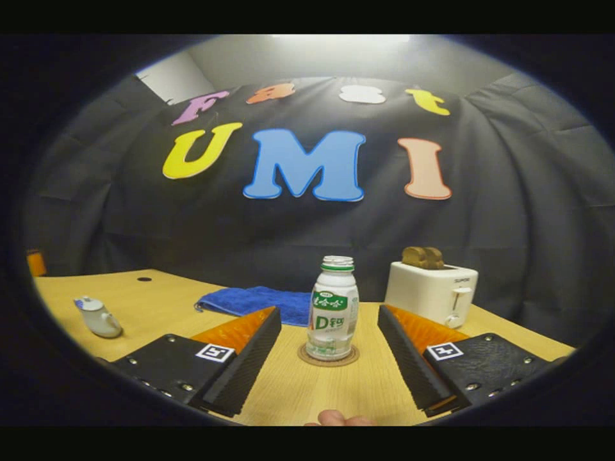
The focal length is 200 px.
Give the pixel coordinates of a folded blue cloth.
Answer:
(252, 298)

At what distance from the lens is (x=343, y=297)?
0.21m

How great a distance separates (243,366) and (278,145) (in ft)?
1.97

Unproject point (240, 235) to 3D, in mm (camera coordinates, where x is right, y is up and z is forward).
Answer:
(-195, -13, 543)

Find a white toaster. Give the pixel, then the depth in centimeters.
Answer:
(432,292), 27.0 centimeters

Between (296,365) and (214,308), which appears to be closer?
(296,365)

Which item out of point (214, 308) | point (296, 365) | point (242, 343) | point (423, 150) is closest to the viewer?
point (242, 343)

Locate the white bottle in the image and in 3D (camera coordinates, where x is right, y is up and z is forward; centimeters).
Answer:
(334, 307), at (3.0, -10.0, 20.5)

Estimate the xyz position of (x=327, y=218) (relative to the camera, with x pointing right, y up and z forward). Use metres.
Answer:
(0.053, 0.038, 0.518)

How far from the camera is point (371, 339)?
276 millimetres

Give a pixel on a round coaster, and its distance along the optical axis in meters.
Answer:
[330, 363], 0.201 meters

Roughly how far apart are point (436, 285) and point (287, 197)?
43.5 centimetres

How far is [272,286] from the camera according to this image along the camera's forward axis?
1.743ft

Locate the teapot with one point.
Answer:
[96,315]

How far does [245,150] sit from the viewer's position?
0.54 m

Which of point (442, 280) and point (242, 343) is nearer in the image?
point (242, 343)

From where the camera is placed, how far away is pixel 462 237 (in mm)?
460

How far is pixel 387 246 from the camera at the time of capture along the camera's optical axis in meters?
0.50

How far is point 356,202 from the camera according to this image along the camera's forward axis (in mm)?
510

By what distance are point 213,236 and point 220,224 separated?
49 millimetres

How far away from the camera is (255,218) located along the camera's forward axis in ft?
1.76

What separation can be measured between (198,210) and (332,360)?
1.971 feet
